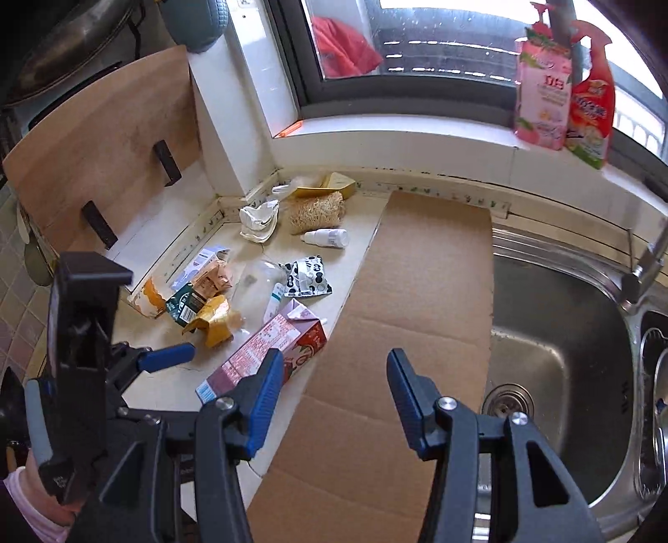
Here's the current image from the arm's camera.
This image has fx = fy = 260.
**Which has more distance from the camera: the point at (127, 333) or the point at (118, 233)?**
the point at (127, 333)

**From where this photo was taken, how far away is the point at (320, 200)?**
366 millimeters

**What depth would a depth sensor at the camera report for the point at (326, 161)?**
428 millimeters

